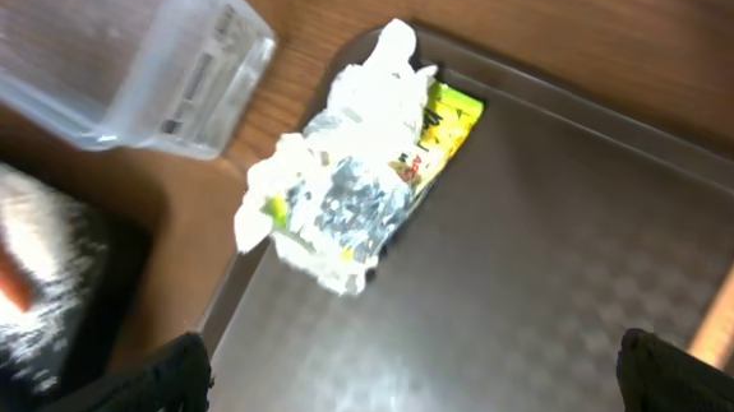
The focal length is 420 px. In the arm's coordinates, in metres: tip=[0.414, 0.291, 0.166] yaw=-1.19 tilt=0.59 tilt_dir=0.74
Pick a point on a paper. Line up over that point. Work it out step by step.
Paper: at (351, 194)
Where the gripper would land: (468, 303)
Gap right in the picture ≈ -0.066 m
Gap up in the picture ≈ 0.065 m
Picture right, in the arm's axes = (cos(yaw), sin(yaw)) = (cos(-1.19), sin(-1.19)) = (0.372, -0.928)
Picture up, in the arm's axes = (-sin(yaw), cos(yaw)) = (0.928, 0.372)
Move = gap right × picture right + gap up × picture up = -0.066 × (0.372, -0.928) + 0.065 × (0.928, 0.372) = (0.036, 0.085) m
Target = tip + move = (0.414, 0.291) + (0.036, 0.085) = (0.450, 0.376) m
Distance to move = √(0.036² + 0.085²) = 0.092 m
Lined up before the move (within 0.02 m)? 0.092 ≥ 0.02, so no
